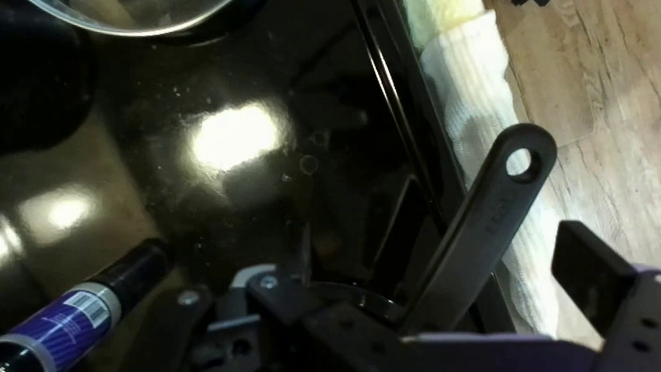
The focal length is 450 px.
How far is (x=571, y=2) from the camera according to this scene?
1123 mm

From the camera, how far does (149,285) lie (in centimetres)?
37.2

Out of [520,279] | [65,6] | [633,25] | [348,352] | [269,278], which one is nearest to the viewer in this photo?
[348,352]

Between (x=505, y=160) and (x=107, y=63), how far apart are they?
0.943 ft

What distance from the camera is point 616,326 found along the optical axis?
8.9 centimetres

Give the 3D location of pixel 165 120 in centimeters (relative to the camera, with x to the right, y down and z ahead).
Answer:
(-12.3, -4.9, 34.6)

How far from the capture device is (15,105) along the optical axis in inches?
13.88

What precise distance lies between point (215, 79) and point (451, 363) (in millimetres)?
296

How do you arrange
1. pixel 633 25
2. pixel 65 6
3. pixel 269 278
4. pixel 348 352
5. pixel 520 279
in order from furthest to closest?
pixel 633 25, pixel 520 279, pixel 65 6, pixel 269 278, pixel 348 352

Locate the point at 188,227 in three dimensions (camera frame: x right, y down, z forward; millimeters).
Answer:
(-111, 32, 361)

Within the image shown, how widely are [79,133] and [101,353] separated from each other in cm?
18.6

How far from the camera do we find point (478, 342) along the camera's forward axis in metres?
0.09

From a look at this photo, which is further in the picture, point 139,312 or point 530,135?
point 139,312

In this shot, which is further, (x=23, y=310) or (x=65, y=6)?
(x=23, y=310)

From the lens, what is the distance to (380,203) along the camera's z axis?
1.119ft

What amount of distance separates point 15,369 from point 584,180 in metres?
1.30

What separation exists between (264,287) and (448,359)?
48 millimetres

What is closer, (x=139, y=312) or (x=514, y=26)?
(x=139, y=312)

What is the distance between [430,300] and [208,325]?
0.17 metres

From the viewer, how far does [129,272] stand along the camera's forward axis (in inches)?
14.52

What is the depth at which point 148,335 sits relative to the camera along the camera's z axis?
0.10 m

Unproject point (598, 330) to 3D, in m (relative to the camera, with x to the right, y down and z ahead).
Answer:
(0.078, 0.042, 0.129)

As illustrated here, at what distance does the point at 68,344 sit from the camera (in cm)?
30.9
